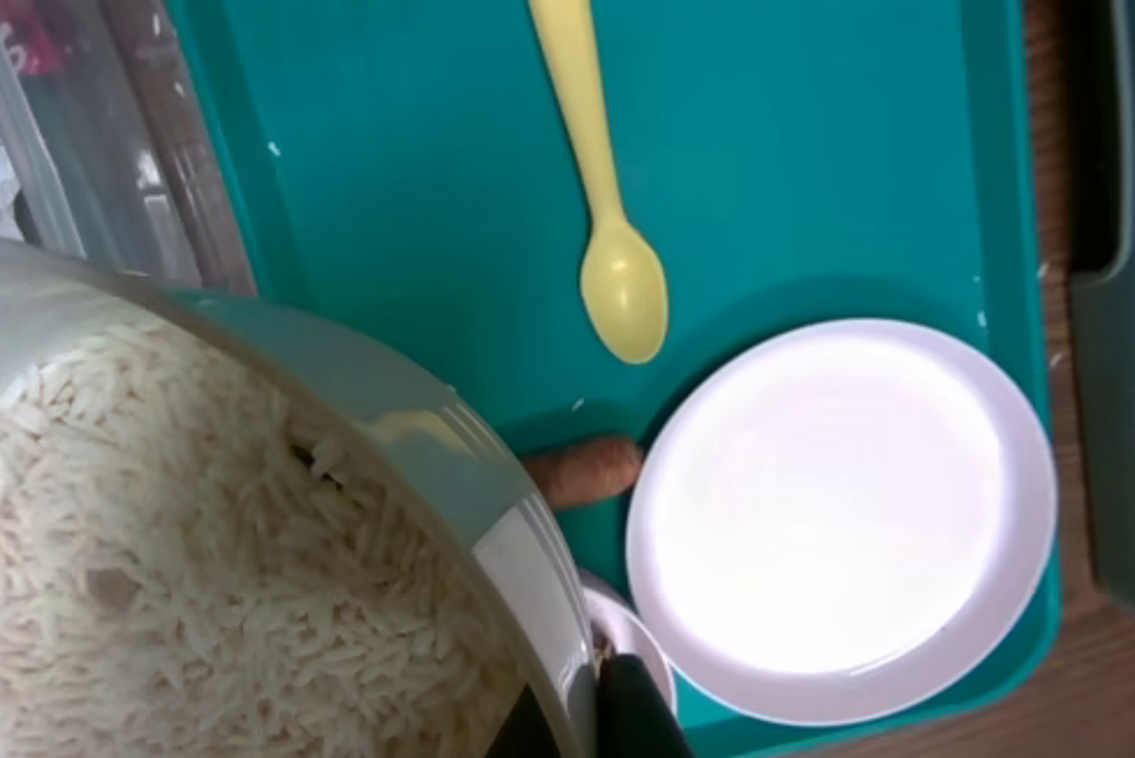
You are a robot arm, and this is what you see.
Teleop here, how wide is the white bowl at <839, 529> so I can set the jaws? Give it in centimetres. 18.6 centimetres.
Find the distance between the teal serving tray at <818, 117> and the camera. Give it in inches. 11.6 inches.
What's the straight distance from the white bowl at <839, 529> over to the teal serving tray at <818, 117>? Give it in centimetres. 17.6 centimetres.
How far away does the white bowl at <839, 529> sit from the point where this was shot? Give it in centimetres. 33.9 centimetres.
